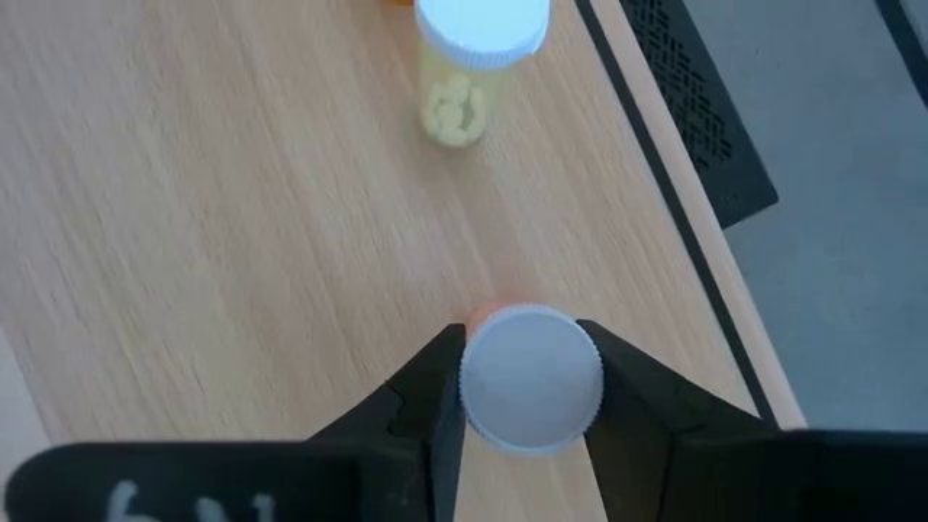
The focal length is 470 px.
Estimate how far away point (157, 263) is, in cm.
13.5
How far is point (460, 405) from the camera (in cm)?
9.2
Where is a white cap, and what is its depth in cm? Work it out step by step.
Position in the image: (485, 34)
Edge pixels: (422, 34), (544, 34)
Apparent size = 544 - 422 = 122 px
Real size ~ 2.4 cm
Distance = focal length * real size / apparent size = 470 * 2.4 / 122 = 9.2 cm
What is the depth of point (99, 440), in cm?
12.8
